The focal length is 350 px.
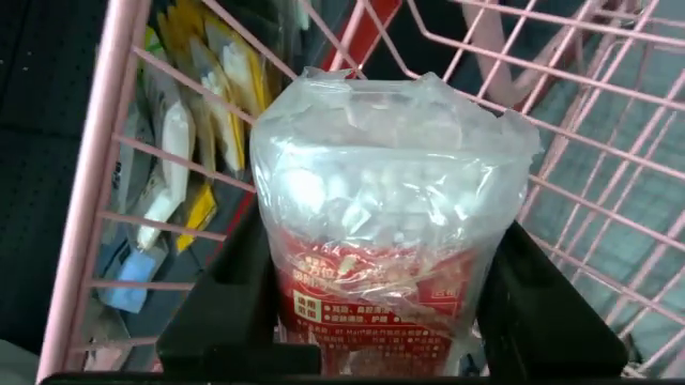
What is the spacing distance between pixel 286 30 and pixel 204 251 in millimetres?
287

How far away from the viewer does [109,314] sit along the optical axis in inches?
21.82

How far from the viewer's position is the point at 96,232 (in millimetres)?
134

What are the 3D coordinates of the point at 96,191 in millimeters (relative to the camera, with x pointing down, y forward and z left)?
(-2, 130, 88)

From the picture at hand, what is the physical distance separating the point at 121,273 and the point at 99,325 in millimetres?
121

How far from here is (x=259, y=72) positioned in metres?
0.373

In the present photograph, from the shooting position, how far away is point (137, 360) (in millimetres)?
550

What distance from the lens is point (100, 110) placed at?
0.124m

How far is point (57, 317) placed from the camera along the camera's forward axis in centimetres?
13.5

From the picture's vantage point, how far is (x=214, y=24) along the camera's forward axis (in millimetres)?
411

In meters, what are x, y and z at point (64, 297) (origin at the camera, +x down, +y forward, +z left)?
(0.038, 0.134, 0.103)

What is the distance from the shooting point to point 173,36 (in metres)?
0.456

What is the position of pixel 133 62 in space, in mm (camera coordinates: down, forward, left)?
(-48, 127, 74)

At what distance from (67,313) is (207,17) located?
388mm

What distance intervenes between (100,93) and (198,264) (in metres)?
0.377

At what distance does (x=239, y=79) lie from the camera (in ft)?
1.242

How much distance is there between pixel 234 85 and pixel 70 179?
0.418 m
